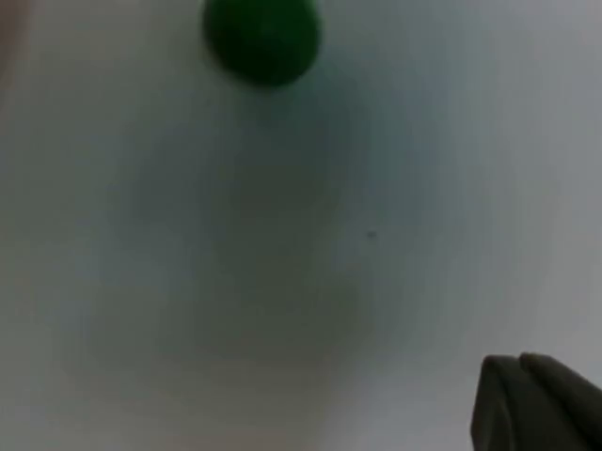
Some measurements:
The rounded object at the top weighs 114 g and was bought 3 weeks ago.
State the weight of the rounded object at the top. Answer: It weighs 114 g.
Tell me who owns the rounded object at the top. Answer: Can't tell from the photo.
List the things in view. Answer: A rounded green object on a pale surface with a small dark speck, and a black object in the bottom right corner.
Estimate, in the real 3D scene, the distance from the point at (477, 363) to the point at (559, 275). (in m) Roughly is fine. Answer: approx. 0.05 metres
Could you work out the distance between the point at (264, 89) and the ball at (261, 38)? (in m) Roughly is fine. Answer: approx. 0.03 metres
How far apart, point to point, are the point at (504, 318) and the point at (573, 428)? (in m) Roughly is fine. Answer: approx. 0.15 metres
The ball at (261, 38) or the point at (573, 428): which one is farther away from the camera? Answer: the ball at (261, 38)
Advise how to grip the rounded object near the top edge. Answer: Close gently around its sides.
